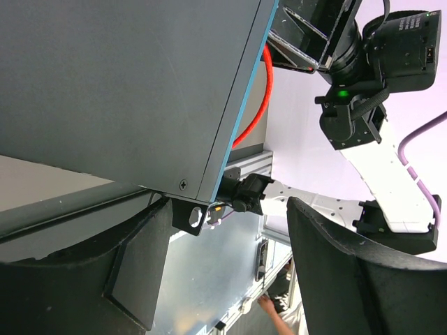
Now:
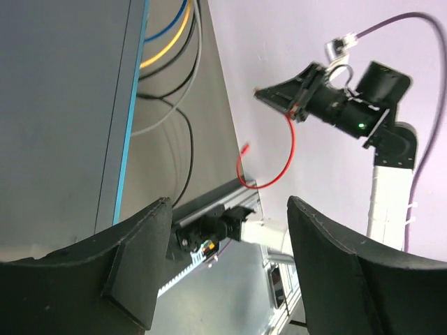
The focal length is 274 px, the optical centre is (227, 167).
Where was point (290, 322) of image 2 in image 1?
[263, 295]
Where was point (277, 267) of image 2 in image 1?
[267, 242]
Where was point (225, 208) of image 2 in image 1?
[242, 173]
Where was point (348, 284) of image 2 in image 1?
on the gripper
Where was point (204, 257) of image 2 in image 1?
[209, 218]
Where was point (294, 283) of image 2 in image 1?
[276, 260]
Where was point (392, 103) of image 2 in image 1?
moved
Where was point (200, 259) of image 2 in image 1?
[205, 220]
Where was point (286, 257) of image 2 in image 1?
[280, 235]
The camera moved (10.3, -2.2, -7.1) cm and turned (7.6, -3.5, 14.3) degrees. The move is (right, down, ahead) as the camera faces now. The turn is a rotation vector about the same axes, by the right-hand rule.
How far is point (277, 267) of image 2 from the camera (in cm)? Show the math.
Same point in image 1: (267, 242)
Lens distortion: small
Corrected for the turn = (267, 242) rotated by (-7.6, 3.5, -14.3) degrees = (309, 268)
Parallax in x = 309 − 277 = 32 px
Pixels from centre = 309 − 227 = 82 px
Depth = (focal length × move right − pixels from centre × move ahead) / parallax = (274 × 10.3 − 82 × (-7.1)) / 32 = (2822.2 − (-582.2)) / 32 = 3404.4 / 32 = 106.4 cm
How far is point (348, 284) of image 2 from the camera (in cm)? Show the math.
Same point in image 1: it moves with the camera, so can't triangulate
Depth by eye ≈ 7.4 cm
